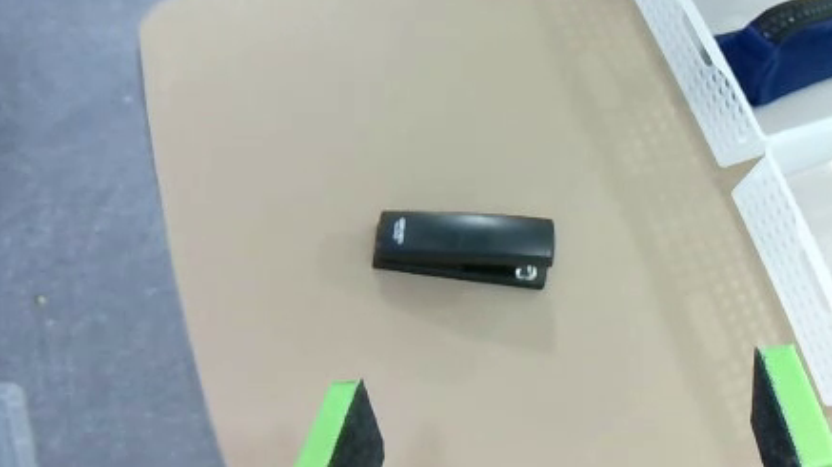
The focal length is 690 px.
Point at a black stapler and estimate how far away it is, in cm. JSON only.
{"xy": [471, 248], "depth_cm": 42.7}
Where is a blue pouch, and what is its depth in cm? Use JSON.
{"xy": [817, 39], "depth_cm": 56.7}
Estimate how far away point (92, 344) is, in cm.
116.3
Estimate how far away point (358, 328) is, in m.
0.439
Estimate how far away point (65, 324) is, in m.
1.162
